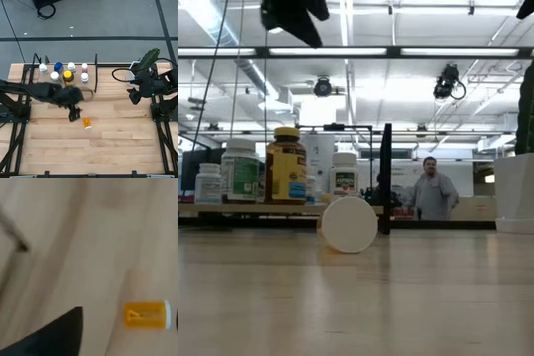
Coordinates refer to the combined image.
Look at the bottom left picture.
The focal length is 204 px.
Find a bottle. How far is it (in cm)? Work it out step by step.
Position in the image: (146, 314)
Edge pixels: (123, 314), (170, 314)
Apparent size = 170 - 123 = 47 px
Physical size ≈ 7.3 cm
Depth = focal length × physical size / apparent size = 204 × 7.3 / 47 = 31.7 cm
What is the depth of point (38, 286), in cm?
34.4
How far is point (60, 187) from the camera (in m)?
0.391
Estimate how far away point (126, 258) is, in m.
0.363
